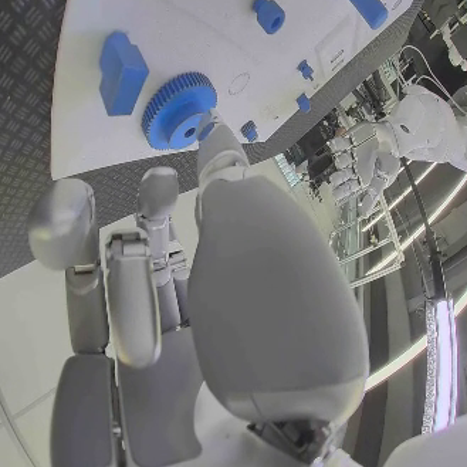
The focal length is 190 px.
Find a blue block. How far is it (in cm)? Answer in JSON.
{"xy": [124, 74], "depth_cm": 5.9}
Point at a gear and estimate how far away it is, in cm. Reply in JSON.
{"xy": [180, 108], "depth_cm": 11.9}
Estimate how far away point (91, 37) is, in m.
0.06
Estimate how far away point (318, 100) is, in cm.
37.8
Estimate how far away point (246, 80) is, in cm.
15.9
